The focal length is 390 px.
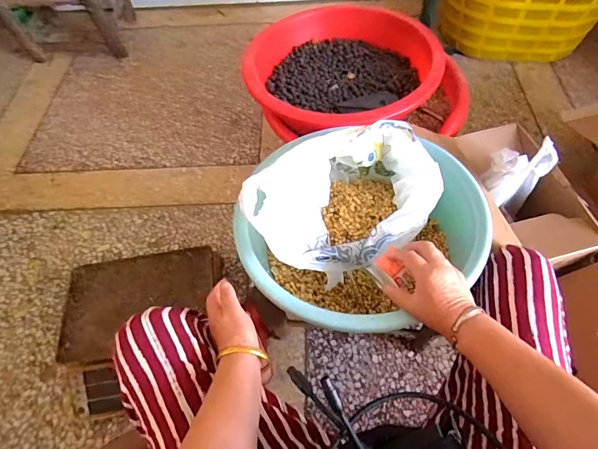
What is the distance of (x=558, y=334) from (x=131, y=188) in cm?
118.9

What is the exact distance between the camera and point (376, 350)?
3.040 feet

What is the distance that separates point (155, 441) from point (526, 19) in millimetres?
1604

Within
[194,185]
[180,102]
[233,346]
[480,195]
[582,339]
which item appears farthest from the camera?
[180,102]

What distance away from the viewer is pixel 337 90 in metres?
1.039

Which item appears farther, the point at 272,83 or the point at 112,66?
the point at 112,66

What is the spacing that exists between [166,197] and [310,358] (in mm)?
681

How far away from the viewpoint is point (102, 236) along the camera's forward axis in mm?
1192

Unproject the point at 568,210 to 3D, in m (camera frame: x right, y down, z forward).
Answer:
(0.638, -0.033, 0.864)

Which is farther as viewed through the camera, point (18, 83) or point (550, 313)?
point (18, 83)

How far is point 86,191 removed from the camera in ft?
4.130

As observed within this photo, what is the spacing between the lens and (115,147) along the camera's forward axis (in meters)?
1.375

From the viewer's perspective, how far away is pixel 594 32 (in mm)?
1892

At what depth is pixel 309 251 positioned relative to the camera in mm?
557

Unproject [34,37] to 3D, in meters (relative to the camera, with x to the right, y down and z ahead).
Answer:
(-1.002, -0.718, 1.580)

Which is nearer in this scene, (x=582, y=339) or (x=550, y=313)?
(x=550, y=313)

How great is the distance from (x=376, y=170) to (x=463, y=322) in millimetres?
380

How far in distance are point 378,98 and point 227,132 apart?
58.1 centimetres

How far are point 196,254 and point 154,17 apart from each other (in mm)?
1239

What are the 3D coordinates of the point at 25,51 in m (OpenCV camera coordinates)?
(-1.033, -0.660, 1.577)

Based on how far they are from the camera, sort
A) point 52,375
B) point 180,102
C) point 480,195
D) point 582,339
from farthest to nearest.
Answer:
point 180,102 > point 52,375 > point 582,339 > point 480,195

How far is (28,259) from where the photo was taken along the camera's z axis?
118.0 cm

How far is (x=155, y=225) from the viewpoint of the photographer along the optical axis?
119.1 centimetres
